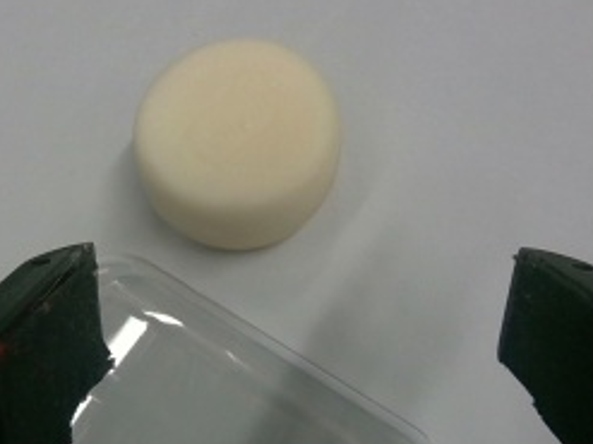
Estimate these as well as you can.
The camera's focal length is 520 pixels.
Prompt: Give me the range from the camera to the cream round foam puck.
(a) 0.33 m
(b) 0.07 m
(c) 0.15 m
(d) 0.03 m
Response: (c) 0.15 m

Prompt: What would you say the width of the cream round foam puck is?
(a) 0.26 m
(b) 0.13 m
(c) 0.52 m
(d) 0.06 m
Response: (d) 0.06 m

